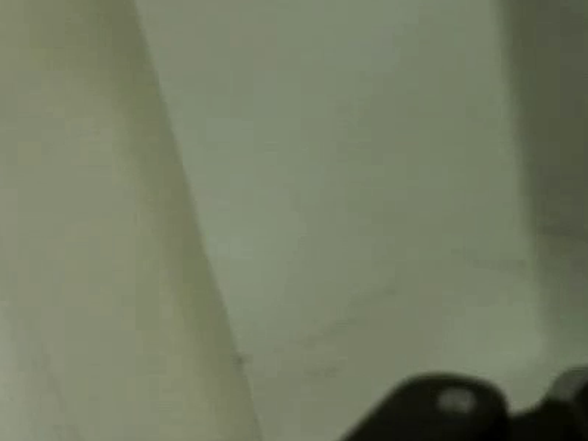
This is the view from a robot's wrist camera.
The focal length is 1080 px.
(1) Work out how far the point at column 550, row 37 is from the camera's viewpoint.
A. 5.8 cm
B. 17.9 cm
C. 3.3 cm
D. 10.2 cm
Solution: B.
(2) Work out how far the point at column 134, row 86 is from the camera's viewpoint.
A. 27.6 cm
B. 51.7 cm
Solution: B.
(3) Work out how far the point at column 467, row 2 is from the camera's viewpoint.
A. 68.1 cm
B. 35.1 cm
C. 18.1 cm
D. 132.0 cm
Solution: C.
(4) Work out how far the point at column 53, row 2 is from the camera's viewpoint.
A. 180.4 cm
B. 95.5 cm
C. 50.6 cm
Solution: C.
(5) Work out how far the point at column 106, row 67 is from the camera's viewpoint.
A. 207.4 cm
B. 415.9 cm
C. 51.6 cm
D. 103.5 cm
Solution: C.
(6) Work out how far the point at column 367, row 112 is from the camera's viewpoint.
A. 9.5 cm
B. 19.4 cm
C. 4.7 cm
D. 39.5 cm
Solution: B.
